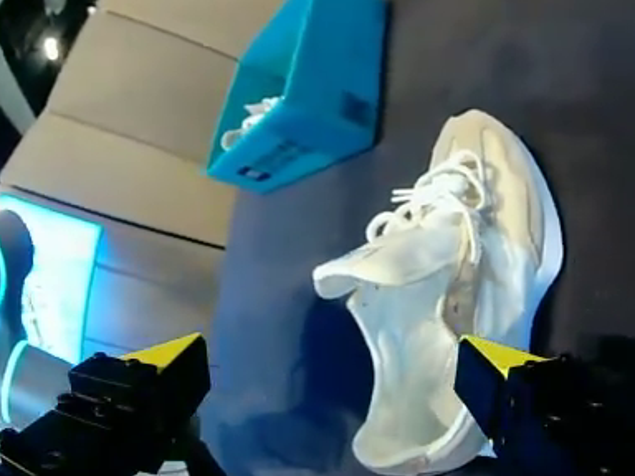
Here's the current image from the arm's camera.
- Depth estimate for the blue box @ column 303, row 81, please. (in meters)
= 0.40
- what is distance between the point at column 152, row 28 and the blue box @ column 303, row 81
(in meters)
= 2.29
- How far away does the shoe @ column 460, row 273 sit from the point where this was shot? (in meters)
= 0.18
- what depth is the point at column 374, row 258 at
(in meters)
= 0.17
- depth of the point at column 152, row 28
(in meters)
= 1.92
- depth from camera for the point at column 45, row 144
(in meters)
= 1.56
- Let me know the depth of the point at column 265, row 209. (in meters)
= 0.73
